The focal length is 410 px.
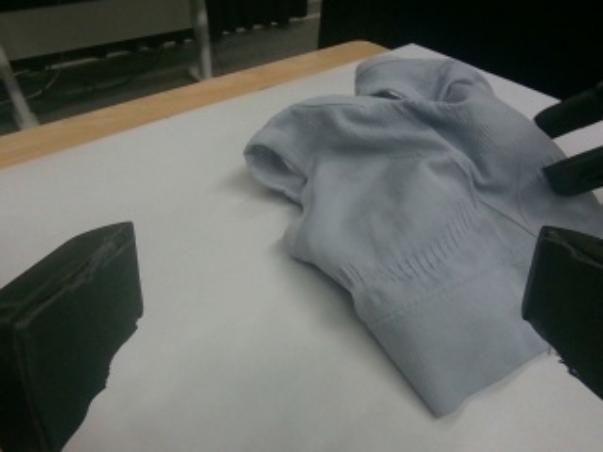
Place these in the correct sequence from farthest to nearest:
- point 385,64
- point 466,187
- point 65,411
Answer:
1. point 385,64
2. point 466,187
3. point 65,411

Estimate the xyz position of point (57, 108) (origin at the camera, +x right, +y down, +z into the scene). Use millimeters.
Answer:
(-989, -477, 1631)

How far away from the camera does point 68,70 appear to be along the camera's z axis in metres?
1.84

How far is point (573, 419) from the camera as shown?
0.709 feet

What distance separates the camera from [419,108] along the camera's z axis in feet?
0.98

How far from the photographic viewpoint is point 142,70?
6.298 feet

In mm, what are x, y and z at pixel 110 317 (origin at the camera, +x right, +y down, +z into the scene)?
(-36, 17, 77)

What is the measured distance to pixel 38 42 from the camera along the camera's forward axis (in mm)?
1429

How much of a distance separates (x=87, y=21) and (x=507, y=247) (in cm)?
171.0

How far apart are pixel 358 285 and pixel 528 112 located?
1.171ft

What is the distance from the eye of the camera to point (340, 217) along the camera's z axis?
0.28 meters

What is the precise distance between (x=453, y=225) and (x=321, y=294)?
0.324 feet

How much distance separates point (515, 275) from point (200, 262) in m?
0.21

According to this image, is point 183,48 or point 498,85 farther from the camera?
point 183,48

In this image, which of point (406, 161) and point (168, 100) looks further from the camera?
point (168, 100)

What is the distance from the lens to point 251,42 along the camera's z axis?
2.29 m

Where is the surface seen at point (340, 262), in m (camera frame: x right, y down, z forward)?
(0.024, 0.023, 0.253)

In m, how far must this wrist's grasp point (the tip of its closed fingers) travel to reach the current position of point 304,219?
0.17

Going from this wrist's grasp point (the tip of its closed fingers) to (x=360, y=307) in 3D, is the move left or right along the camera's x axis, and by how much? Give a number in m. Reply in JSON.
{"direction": "right", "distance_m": 0.027}

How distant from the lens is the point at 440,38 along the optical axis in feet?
3.36

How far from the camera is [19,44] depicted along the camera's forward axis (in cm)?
139.2

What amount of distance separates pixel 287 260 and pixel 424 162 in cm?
11.8

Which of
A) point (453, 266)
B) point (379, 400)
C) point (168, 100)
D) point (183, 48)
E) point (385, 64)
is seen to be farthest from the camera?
point (183, 48)

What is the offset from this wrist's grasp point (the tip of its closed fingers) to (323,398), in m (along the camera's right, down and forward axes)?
(0.004, 0.083, 0.101)

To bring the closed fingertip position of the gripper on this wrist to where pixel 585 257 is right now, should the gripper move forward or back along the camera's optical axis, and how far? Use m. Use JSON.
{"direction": "back", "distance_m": 0.039}

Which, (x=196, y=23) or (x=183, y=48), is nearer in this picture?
(x=196, y=23)

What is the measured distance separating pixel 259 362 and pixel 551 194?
0.23m
